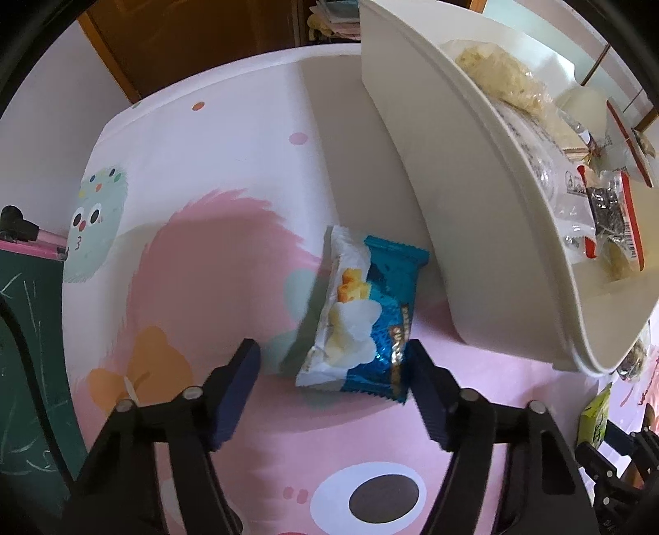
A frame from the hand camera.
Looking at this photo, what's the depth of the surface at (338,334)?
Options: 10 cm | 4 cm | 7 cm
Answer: 10 cm
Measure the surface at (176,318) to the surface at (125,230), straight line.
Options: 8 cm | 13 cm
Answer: 8 cm
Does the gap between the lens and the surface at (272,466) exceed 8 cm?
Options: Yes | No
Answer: Yes
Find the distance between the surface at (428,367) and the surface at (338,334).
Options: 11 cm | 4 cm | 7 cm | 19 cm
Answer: 4 cm
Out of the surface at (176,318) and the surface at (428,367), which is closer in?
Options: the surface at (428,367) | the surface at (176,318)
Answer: the surface at (428,367)
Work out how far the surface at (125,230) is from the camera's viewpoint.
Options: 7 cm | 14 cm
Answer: 14 cm
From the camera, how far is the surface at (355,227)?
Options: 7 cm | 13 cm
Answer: 13 cm
